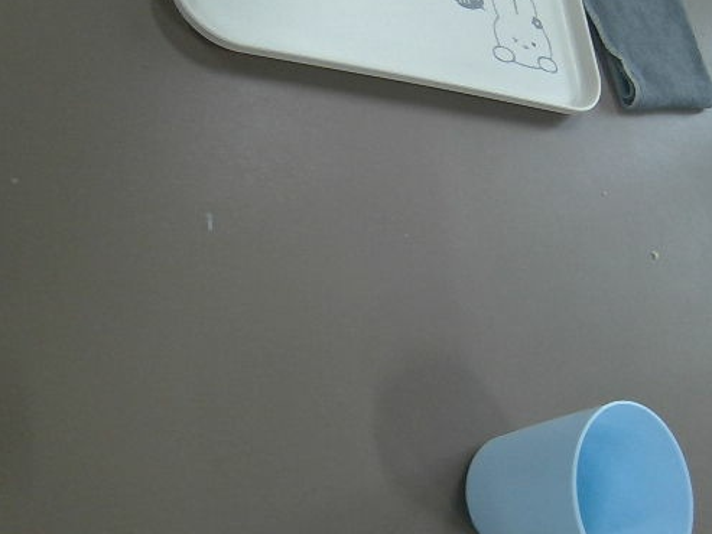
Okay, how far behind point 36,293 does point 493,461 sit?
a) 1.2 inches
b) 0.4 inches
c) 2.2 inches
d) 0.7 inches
c
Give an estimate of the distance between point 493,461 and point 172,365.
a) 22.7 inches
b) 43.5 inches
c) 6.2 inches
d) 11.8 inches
c
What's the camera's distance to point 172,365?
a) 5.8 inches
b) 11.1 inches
b
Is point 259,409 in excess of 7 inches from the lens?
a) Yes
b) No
a
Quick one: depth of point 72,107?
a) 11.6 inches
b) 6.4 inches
a
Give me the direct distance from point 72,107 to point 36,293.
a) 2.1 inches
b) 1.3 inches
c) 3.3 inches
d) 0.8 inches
c
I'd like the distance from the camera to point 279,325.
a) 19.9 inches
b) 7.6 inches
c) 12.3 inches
c
